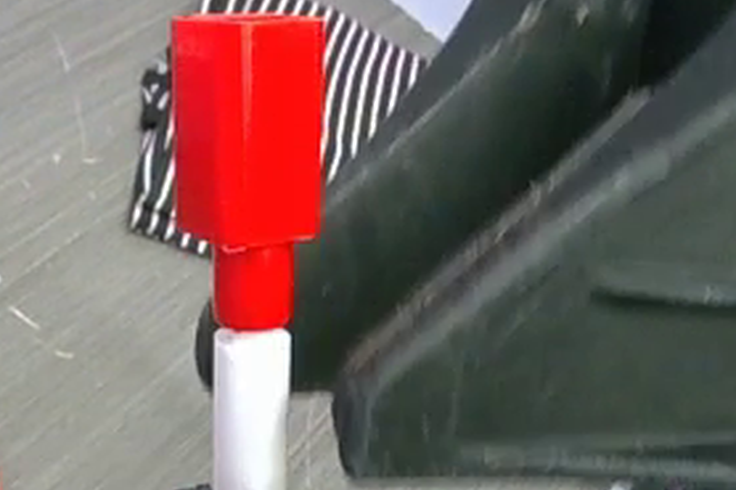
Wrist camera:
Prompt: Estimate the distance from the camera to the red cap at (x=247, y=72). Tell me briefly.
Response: About 103 millimetres.

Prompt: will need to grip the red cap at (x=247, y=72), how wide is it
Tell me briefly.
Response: roughly 15 millimetres

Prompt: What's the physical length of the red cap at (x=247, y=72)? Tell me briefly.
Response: Approximately 33 millimetres.

